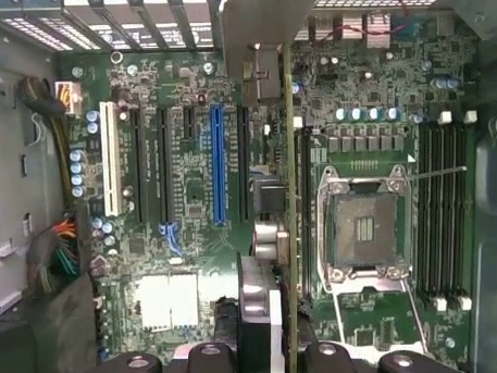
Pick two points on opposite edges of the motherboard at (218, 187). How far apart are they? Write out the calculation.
Actual span ≈ 31.6 cm
Opposite edges: (71, 185), (471, 191)
Span in the image = √((471 - 71)² + (191 - 185)²) = 400 px
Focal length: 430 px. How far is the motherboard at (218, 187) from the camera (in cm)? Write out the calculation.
Depth = focal length × actual span / span in the image = 430 × 31.6 / 400 = 34.0 cm
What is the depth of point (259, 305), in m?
0.119
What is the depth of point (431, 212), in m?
0.342
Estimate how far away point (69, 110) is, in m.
0.305
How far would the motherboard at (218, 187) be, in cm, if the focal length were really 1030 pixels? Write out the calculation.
Depth = focal length × actual span / span in the image = 1030 × 31.6 / 400 = 81.4 cm
